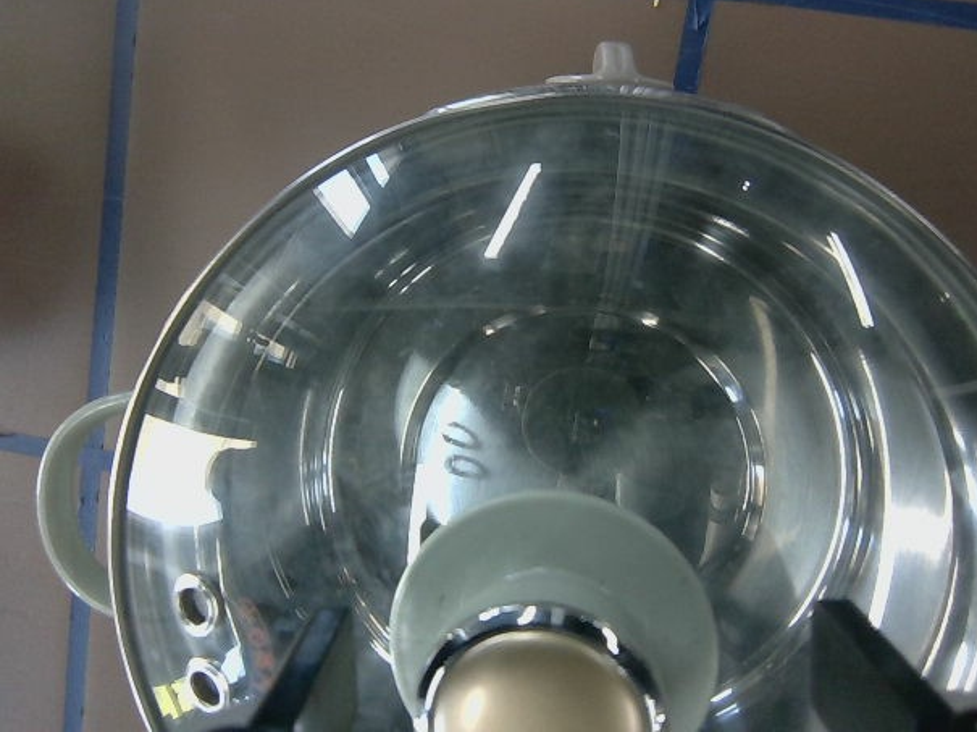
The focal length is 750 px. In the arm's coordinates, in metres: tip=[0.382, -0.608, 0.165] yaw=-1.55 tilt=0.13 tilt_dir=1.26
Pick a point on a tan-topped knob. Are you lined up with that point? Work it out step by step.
Tan-topped knob: at (533, 679)
Where the gripper would land: (577, 619)
Offset right in the image ≈ -0.006 m
Offset up in the image ≈ 0.003 m
Image right, in the arm's axes = (cos(yaw), sin(yaw)) = (cos(-1.55), sin(-1.55)) = (0.021, -1.000)
Image up, in the arm's axes = (-sin(yaw), cos(yaw)) = (1.000, 0.021)
Move = offset right × image right + offset up × image up = -0.006 × (0.021, -1.000) + 0.003 × (1.000, 0.021) = (0.003, 0.006) m
New position = tip + move = (0.382, -0.608) + (0.003, 0.006) = (0.385, -0.602) m
Length of the move = √(0.003² + 0.006²) = 0.007 m
Lined up (within 0.02 m)? 0.007 < 0.02, so yes
